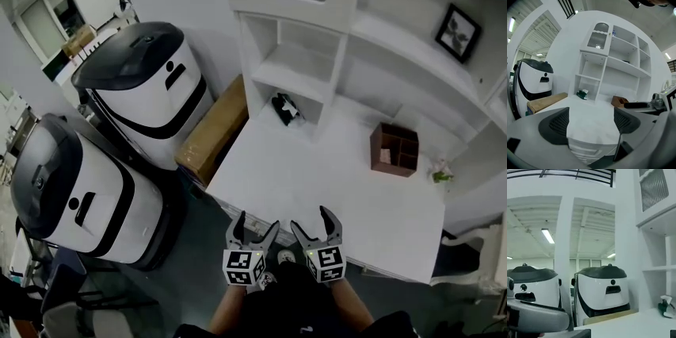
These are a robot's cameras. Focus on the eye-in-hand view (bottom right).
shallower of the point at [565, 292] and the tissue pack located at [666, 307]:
tissue pack located at [666, 307]
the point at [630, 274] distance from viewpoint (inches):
45
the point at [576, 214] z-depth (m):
2.69
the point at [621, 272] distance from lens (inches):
39
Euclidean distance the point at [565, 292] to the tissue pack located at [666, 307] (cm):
142
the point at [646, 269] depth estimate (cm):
45
